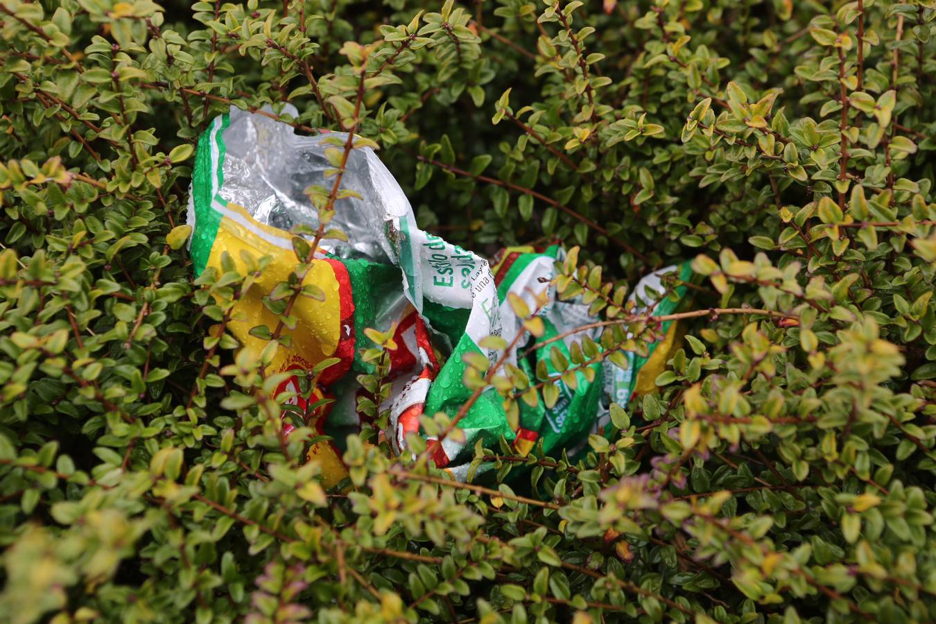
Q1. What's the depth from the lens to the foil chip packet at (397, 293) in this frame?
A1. 388 mm

